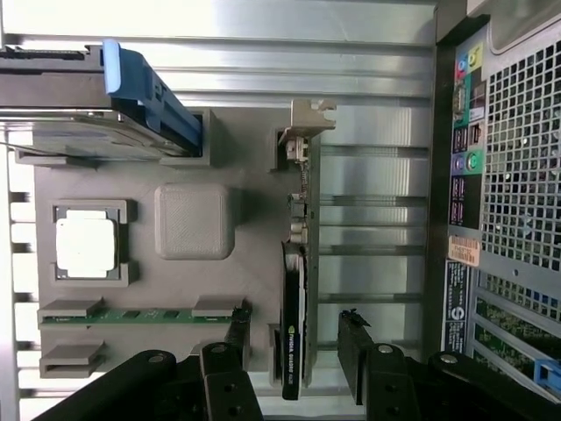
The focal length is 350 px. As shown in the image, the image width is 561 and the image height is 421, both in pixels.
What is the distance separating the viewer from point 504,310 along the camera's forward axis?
217mm

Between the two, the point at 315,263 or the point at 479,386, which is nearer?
the point at 479,386

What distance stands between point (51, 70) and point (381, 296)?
0.849 ft

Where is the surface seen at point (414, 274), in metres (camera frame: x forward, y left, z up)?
(0.281, -0.109, -0.049)

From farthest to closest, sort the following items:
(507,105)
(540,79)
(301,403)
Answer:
(301,403) → (507,105) → (540,79)

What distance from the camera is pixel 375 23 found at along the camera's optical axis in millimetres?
266

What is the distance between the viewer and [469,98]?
236 mm

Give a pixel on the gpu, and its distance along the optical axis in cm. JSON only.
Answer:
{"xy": [292, 350], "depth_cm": 20.1}

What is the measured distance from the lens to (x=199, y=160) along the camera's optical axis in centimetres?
22.5

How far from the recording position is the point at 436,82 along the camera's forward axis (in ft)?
0.834

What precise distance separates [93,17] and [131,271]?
0.195 metres

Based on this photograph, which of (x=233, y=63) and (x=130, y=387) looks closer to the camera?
(x=130, y=387)

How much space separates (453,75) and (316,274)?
181 millimetres

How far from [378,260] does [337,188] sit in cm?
6.8

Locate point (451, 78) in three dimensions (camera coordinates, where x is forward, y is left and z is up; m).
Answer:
(0.253, -0.127, 0.101)

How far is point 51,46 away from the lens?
0.261m

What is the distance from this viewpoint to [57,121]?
0.122 meters

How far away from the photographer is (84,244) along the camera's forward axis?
249 mm
